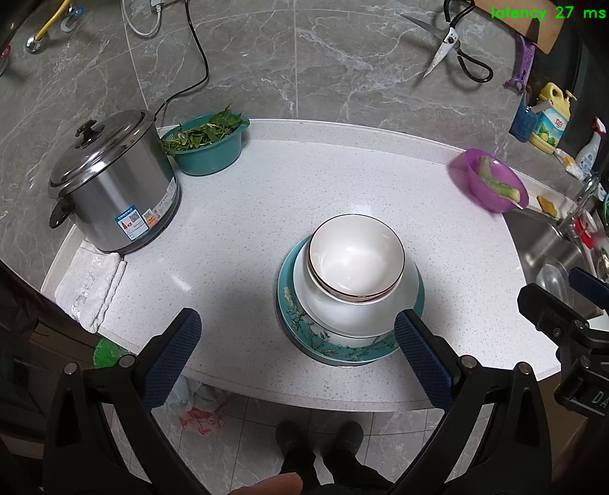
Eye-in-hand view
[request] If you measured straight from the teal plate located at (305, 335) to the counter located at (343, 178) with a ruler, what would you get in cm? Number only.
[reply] 33.9
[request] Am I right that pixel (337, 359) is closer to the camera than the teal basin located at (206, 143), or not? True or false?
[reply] True
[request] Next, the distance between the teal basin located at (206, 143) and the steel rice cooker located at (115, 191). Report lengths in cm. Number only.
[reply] 24.9
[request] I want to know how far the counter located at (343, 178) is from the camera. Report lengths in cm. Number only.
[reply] 47.5
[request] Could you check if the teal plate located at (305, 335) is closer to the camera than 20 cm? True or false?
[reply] False
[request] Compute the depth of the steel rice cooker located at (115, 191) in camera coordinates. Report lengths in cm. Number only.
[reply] 29.1
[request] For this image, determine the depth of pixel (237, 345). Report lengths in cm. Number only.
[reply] 30.4
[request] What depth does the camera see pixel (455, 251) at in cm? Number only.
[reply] 36.8
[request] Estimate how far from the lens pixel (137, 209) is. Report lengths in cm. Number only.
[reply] 34.9
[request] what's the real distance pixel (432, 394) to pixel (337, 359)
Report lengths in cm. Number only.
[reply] 19.4
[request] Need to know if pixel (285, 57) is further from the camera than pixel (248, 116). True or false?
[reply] False
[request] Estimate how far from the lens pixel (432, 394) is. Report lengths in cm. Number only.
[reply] 7.1
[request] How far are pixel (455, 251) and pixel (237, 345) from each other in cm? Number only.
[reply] 41.1
